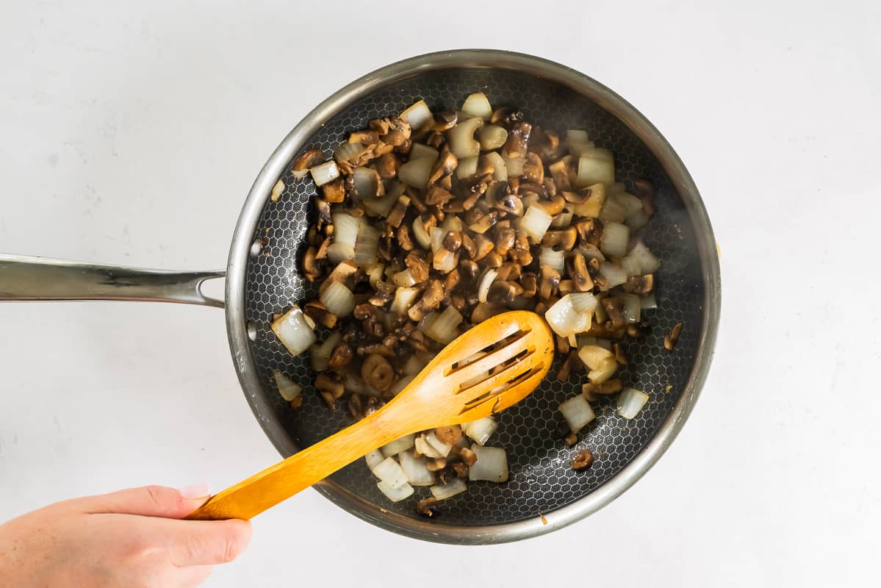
**Less than 32cm between the lens and the pan rim at (602, 102)?**
no

**The surface at (804, 326) or the spoon handle at (301, 469): which one is nearer the camera? Use a full sentence.**
Of the surface at (804, 326) and the spoon handle at (301, 469), nearest the camera position is the spoon handle at (301, 469).

**What's the camera depth reading for the slotted wooden spoon at (415, 408)? Roughly is fine. Use a full sentence.**
The depth of the slotted wooden spoon at (415, 408) is 56cm.

**What's the length of the vector from the surface at (360, 29) to the spoon handle at (301, 469)? Roughly is fine. Use a full sentence.**
The real-world distance between the surface at (360, 29) and the spoon handle at (301, 469) is approximately 34cm.

**The surface at (360, 29) — depth? Roughly is fine. Use a full sentence.**
Relative to the camera, the surface at (360, 29) sits at a depth of 69cm.

**what depth is the surface at (415, 475) at
Roughly is fine. Use a full sentence.**
Along the camera's viewing axis, the surface at (415, 475) is 63cm out.

**Range to the surface at (203, 205)? Roughly is fine. Use a full sentence.**
The camera is separated from the surface at (203, 205) by 68cm.

**need distance the pan rim at (602, 102) to the slotted wooden spoon at (415, 408)
Roughly is fine. Use a full sentence.**
The slotted wooden spoon at (415, 408) lies at a distance from the pan rim at (602, 102) of about 23cm.

